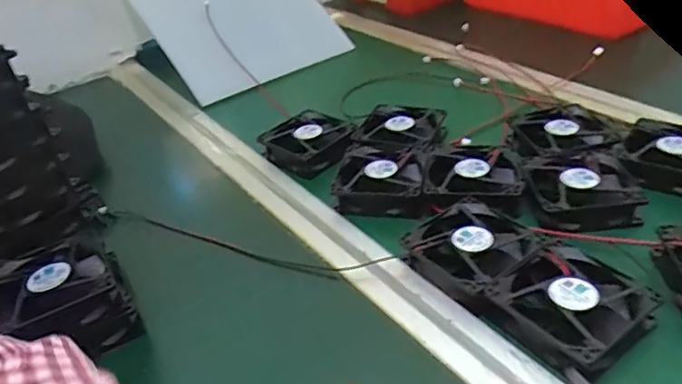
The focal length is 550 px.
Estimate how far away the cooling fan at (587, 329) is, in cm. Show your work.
Edge pixels: (517, 270), (629, 349)
Actual size ~ 9.0 cm
Apparent size = sqrt((629 - 517)**2 + (349 - 270)**2) = 137 px
Depth = focal length * actual size / apparent size = 550 * 9.0 / 137 = 36.1 cm
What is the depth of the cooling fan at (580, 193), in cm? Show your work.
Edge pixels: (527, 202), (642, 189)
Actual size ~ 9.7 cm
Apparent size = sqrt((642 - 527)**2 + (202 - 189)**2) = 116 px
Depth = focal length * actual size / apparent size = 550 * 9.7 / 116 = 46.0 cm
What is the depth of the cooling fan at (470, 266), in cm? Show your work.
Edge pixels: (420, 223), (509, 290)
Actual size ~ 8.4 cm
Apparent size = sqrt((509 - 420)**2 + (290 - 223)**2) = 111 px
Depth = focal length * actual size / apparent size = 550 * 8.4 / 111 = 41.6 cm
